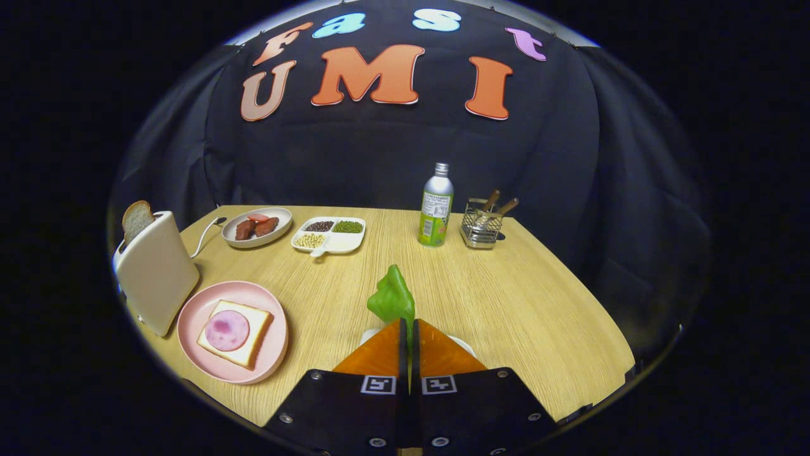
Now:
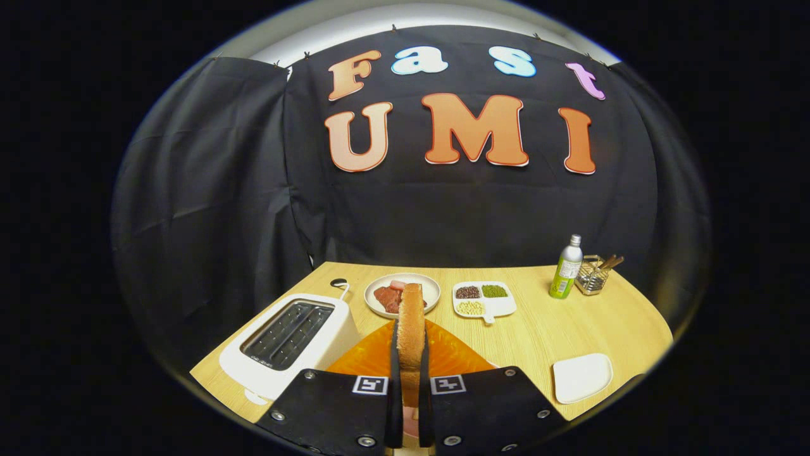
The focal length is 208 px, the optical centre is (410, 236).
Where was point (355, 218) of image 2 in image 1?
[252, 165]
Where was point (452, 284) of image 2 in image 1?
[309, 218]
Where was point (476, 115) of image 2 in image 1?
[368, 61]
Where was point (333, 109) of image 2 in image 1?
[252, 72]
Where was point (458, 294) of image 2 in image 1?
[309, 227]
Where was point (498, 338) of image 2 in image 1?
[320, 278]
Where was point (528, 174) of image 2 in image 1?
[417, 113]
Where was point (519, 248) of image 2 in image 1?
[404, 192]
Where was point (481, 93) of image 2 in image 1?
[384, 44]
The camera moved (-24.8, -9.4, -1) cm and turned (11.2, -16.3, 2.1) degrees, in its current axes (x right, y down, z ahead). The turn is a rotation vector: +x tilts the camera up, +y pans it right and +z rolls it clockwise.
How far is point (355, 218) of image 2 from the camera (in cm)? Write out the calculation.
Match in image 1: (252, 165)
Lens distortion: too large to triangulate
Estimated depth ≈ 91.3 cm
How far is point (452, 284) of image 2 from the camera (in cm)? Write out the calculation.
Match in image 1: (309, 218)
Lens distortion: too large to triangulate
Estimated depth ≈ 62.0 cm
